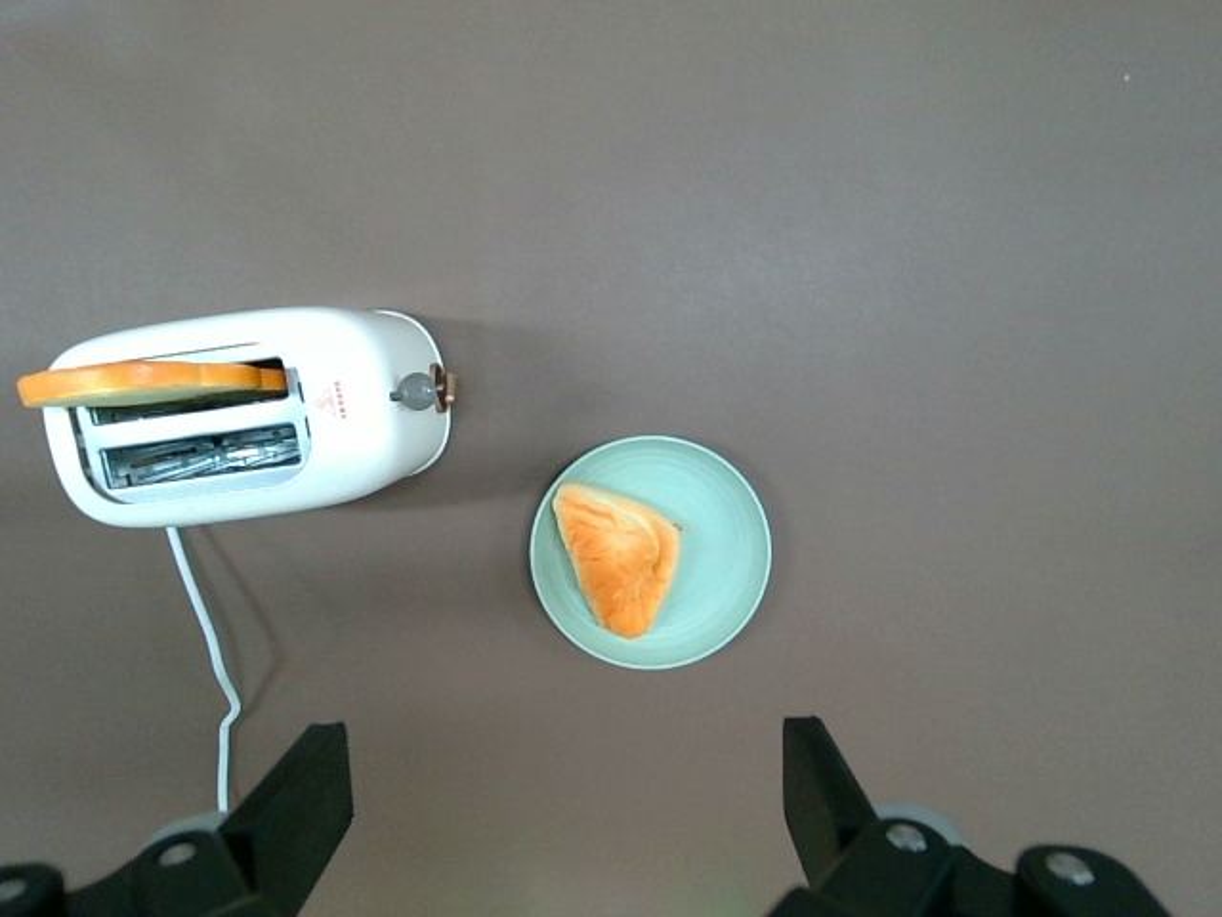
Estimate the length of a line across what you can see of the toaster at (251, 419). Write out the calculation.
Actual size ≈ 12.8 cm
Opposite edges: (237, 314), (264, 515)
Size in pixels = sqrt((264 - 237)^2 + (515 - 314)^2) = 203 px
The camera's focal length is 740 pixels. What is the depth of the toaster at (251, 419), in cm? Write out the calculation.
Distance = focal length * actual size / size in pixels = 740 * 12.8 / 203 = 46.7 cm
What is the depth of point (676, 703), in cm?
65.4
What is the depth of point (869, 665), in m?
0.647
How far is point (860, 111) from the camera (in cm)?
58.3
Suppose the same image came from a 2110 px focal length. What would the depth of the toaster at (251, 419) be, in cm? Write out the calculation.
Distance = focal length * actual size / size in pixels = 2110 * 12.8 / 203 = 133.0 cm
